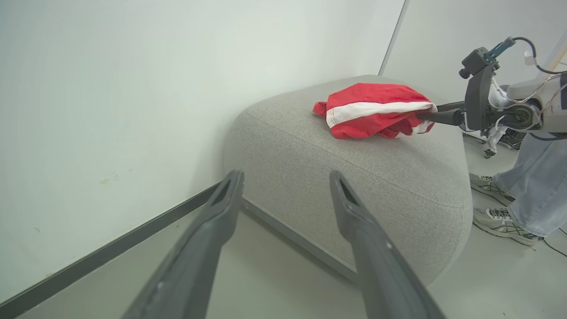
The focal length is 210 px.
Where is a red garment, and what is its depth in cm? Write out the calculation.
Pixel: (370, 109)
Edges: (313, 110), (436, 110)
Size in pixels = 436 - 313 = 123 px
Actual size ~ 23.4 cm
Depth = focal length * actual size / size in pixels = 210 * 23.4 / 123 = 40.0 cm
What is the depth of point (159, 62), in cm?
38.2
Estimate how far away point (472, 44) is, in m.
1.25
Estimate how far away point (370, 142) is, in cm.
44.1
